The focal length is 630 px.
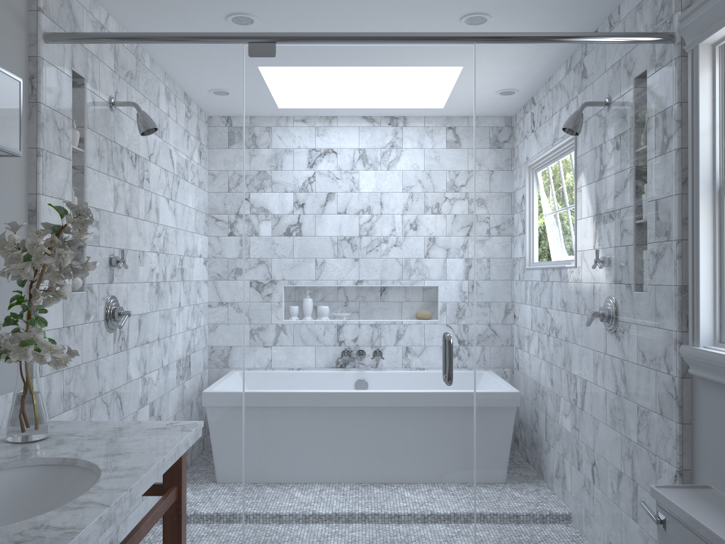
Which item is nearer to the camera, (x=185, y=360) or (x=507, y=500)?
(x=507, y=500)

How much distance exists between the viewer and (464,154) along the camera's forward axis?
7193 millimetres

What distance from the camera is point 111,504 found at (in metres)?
1.36

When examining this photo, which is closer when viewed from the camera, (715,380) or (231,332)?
(715,380)

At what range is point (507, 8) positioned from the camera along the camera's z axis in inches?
109

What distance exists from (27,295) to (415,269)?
469 cm

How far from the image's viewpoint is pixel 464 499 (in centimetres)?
490

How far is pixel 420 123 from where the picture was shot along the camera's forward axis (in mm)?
7323

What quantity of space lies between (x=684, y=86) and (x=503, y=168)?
16.4ft

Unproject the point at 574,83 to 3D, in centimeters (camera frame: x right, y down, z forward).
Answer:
(219, -194, 649)

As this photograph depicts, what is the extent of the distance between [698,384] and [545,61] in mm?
5292

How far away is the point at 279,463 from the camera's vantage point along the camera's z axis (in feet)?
17.0

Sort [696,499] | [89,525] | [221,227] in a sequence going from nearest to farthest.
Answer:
[89,525] → [696,499] → [221,227]

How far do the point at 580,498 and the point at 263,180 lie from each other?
450 cm

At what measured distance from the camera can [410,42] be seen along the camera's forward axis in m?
2.25

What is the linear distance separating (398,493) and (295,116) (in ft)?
14.6

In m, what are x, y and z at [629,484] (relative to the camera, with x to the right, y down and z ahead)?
(1.93, 1.53, 4.52)

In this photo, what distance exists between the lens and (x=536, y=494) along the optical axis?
16.9 feet

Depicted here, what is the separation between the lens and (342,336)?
20.5 feet

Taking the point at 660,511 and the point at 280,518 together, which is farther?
the point at 280,518

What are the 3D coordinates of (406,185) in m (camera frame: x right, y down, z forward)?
(0.49, -0.96, 6.98)

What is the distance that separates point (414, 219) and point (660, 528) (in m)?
5.12

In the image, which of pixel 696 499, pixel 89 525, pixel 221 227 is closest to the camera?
pixel 89 525
